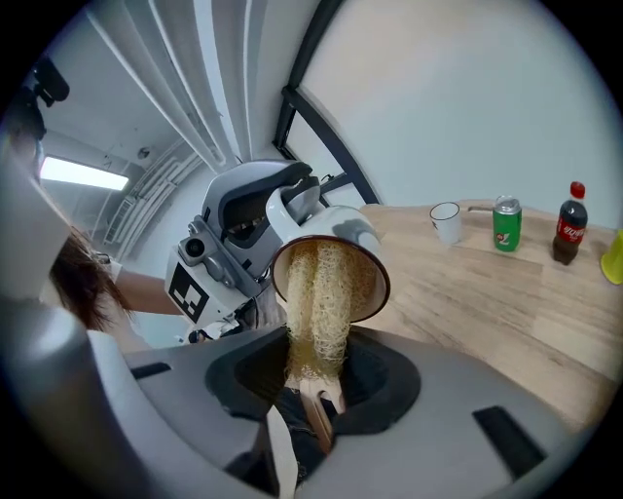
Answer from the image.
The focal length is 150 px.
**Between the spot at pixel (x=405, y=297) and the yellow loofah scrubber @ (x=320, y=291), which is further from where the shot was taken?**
the spot at pixel (x=405, y=297)

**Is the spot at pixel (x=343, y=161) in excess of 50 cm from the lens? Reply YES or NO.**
YES

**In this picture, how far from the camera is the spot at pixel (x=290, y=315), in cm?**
9.6 cm

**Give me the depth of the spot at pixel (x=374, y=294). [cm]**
10.1 cm

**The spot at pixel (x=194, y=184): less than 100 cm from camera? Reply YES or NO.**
NO

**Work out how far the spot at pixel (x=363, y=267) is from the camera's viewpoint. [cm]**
9.7 cm

